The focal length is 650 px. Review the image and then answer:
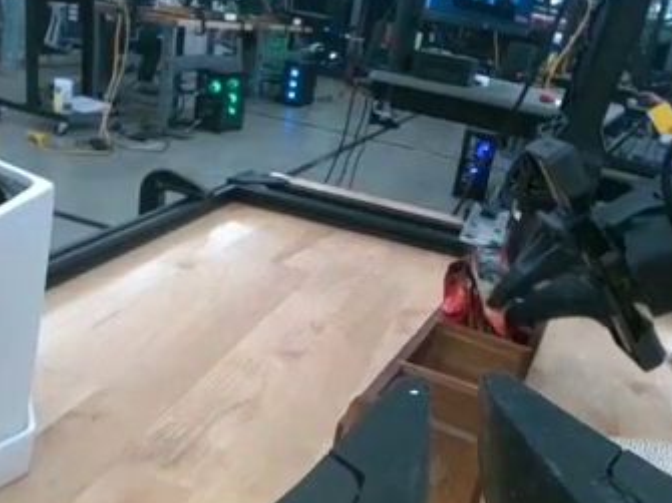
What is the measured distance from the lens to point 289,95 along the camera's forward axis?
14.784 ft

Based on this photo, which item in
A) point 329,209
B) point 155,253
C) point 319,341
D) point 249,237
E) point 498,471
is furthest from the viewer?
point 329,209

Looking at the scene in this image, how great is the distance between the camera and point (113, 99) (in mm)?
4108

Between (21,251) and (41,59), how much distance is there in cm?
422.7

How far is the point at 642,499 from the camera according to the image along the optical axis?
6.0 centimetres

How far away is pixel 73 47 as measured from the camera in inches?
164.63

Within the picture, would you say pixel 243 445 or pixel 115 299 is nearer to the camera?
pixel 243 445

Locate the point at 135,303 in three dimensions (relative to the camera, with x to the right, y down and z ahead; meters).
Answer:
(-0.155, 0.041, 0.518)

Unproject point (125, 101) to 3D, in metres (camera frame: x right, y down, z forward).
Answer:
(-1.302, -0.933, 4.194)

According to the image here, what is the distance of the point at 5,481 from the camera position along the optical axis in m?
0.320

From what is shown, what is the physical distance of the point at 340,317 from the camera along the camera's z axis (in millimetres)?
549

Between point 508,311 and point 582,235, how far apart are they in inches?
3.01

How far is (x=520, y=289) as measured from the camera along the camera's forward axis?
1.459ft

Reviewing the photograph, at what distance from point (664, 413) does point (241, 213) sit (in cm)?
49.3

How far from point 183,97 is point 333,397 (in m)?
4.003

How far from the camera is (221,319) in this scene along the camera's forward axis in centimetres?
51.4

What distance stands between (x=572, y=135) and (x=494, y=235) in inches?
6.09

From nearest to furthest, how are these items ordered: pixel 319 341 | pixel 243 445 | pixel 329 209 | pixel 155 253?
pixel 243 445
pixel 319 341
pixel 155 253
pixel 329 209

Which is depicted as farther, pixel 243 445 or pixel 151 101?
pixel 151 101

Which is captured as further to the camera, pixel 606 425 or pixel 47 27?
pixel 47 27

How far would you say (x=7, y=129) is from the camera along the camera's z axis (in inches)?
159.93

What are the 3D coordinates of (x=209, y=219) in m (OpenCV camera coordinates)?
(-0.136, -0.034, 0.727)

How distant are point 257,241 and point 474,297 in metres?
0.296
